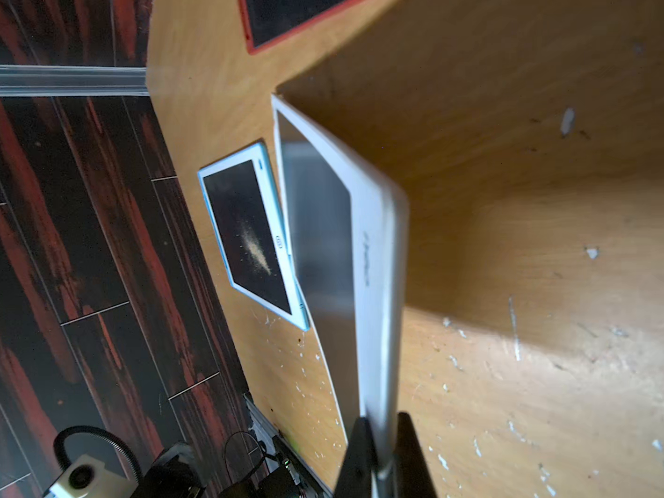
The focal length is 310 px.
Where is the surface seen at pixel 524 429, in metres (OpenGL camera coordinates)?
(0.099, -0.087, -0.148)

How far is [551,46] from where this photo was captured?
0.323 feet

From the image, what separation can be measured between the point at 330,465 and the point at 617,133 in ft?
1.523

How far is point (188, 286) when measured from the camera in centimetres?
79.4

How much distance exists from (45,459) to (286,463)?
0.467 meters

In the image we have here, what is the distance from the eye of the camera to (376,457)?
0.260 feet

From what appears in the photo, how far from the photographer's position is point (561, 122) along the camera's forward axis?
101 millimetres

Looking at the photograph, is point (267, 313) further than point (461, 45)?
Yes

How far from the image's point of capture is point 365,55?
0.169 m

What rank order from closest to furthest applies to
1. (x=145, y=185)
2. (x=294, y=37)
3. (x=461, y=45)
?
1. (x=461, y=45)
2. (x=294, y=37)
3. (x=145, y=185)

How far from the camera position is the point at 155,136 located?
0.765 m

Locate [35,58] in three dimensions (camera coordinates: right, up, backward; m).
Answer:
(-0.505, 0.305, -0.614)

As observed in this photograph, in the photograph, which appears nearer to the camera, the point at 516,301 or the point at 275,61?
the point at 516,301

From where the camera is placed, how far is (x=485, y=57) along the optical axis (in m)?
0.117

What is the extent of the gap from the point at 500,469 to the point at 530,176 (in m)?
0.157

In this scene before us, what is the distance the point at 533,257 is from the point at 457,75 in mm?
79

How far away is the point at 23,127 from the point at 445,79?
2.678 ft

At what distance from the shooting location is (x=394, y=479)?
0.232ft

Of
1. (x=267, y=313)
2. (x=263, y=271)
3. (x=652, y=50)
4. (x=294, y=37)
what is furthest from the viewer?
(x=267, y=313)

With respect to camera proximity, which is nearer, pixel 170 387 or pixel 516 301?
pixel 516 301

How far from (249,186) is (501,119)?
0.289 meters

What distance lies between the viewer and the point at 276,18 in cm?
22.6

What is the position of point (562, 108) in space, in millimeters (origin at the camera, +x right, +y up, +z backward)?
(80, 45, -100)
